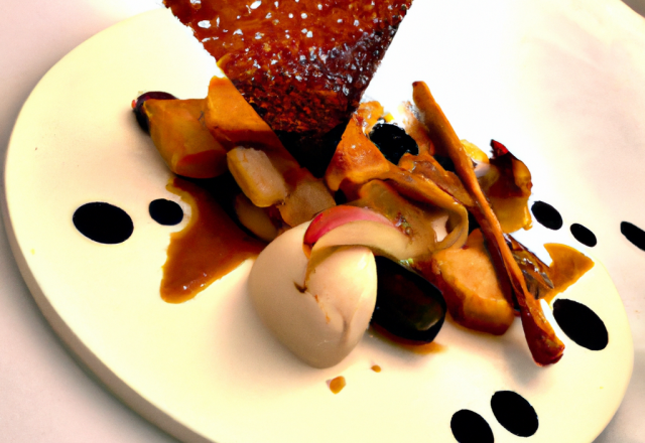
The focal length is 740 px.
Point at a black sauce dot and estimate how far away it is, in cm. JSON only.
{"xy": [103, 223], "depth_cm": 25.2}
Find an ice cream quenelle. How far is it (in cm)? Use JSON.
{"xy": [315, 302], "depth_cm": 23.7}
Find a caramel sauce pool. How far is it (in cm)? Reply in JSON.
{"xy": [203, 246], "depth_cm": 26.4}
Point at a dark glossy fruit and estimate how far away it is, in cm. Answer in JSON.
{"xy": [407, 303], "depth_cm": 26.2}
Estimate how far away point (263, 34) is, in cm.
26.5
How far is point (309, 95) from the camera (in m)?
0.271
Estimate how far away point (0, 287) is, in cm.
23.6
